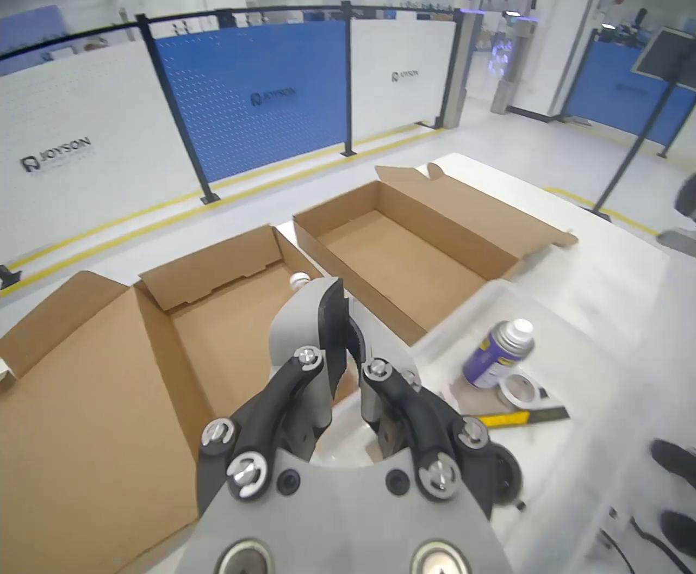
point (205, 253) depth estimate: 0.390 m.
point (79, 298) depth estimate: 0.322 m.
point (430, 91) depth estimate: 2.882 m.
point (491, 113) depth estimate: 3.657 m.
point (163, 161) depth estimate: 1.863 m.
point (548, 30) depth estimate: 2.909 m.
